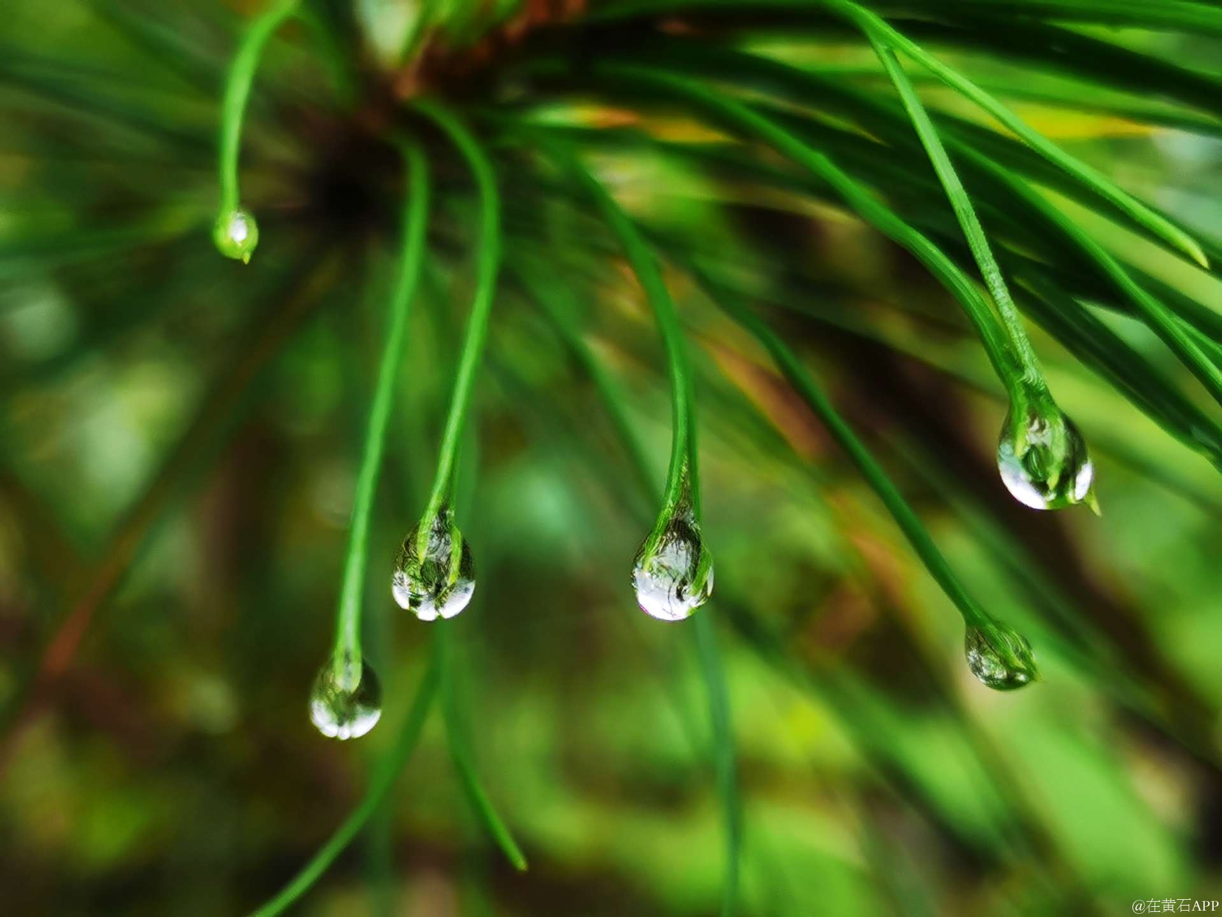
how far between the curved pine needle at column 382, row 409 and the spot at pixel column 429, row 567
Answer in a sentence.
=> Going straight from the curved pine needle at column 382, row 409 to the spot at pixel column 429, row 567 covers 0.8 cm.
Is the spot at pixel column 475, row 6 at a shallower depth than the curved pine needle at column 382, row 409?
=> no
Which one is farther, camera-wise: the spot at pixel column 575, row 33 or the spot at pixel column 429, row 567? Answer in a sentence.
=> Out of the spot at pixel column 575, row 33 and the spot at pixel column 429, row 567, the one further from the camera is the spot at pixel column 575, row 33.
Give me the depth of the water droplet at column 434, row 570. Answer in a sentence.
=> The water droplet at column 434, row 570 appears at a camera distance of 5.6 cm.
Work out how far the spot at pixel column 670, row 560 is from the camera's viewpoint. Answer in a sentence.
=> The camera is separated from the spot at pixel column 670, row 560 by 5.6 cm.
